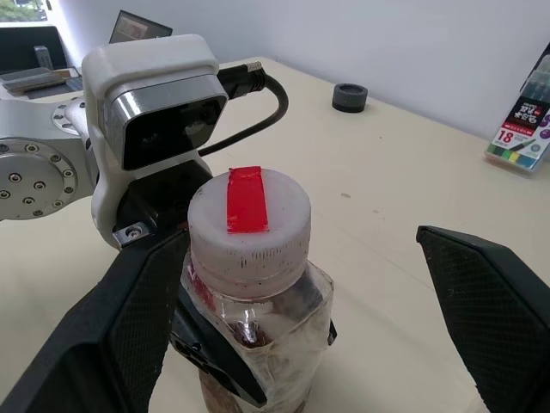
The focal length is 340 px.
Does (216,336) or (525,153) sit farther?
(525,153)

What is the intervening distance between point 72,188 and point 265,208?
0.538ft

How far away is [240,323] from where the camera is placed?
0.389ft

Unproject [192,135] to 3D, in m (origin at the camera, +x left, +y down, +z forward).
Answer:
(0.034, -0.031, 0.146)

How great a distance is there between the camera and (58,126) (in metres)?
0.20

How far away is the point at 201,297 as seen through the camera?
126 mm

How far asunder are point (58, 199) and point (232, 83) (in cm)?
14.2

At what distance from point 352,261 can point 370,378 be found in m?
0.12

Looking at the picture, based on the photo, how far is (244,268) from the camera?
0.346 feet

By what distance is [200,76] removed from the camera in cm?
12.5

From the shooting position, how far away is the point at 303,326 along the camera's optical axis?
0.417 feet

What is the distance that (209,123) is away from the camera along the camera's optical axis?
0.14m

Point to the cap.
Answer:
[248,226]

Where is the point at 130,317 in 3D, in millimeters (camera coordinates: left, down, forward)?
(26, 21, 63)

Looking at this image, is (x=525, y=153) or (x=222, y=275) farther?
(x=525, y=153)

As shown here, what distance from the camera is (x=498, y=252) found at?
0.246 feet

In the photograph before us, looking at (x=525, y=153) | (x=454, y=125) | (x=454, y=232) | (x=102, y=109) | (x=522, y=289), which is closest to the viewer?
(x=522, y=289)

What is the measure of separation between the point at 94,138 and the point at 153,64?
4.9cm
